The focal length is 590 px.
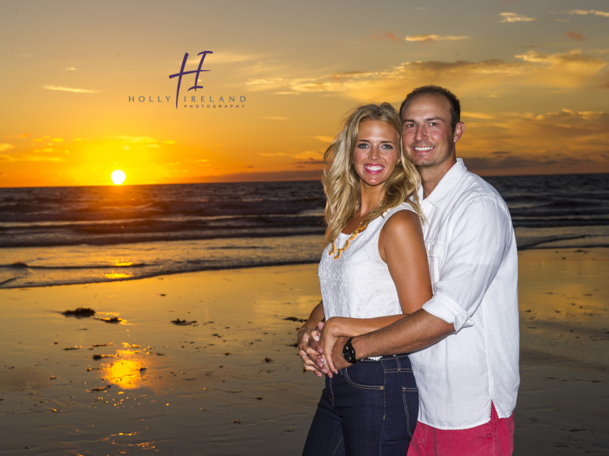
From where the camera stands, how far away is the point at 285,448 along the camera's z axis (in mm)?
4545

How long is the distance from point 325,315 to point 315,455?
653mm

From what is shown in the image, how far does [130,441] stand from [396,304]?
9.93ft

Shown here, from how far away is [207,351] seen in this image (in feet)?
22.7

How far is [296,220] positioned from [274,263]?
1412 centimetres

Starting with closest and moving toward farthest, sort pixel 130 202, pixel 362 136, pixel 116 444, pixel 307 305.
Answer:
pixel 362 136, pixel 116 444, pixel 307 305, pixel 130 202

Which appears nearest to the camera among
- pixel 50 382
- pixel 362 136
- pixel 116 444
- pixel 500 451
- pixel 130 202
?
pixel 500 451

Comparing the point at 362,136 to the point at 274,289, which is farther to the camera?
the point at 274,289

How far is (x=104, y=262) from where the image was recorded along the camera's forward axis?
1505cm

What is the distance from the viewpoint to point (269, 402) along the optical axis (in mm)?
5375

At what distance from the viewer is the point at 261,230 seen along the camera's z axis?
23.2 metres

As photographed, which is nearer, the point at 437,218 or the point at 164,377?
the point at 437,218

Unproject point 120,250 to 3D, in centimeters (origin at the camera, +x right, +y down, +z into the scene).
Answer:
(-560, 69, 1775)

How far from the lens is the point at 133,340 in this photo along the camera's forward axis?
7.40m

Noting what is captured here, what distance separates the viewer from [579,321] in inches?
313

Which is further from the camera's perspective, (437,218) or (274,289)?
(274,289)

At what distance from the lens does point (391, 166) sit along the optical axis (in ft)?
9.44

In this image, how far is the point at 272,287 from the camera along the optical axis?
1072 centimetres

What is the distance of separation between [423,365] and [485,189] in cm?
79

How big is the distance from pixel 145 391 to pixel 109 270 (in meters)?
8.55

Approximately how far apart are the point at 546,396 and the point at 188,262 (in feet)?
34.7

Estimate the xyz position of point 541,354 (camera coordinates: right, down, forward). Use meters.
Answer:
(2.65, 1.41, 6.60)

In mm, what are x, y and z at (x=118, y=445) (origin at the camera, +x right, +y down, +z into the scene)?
(-1451, 1697, 4547)
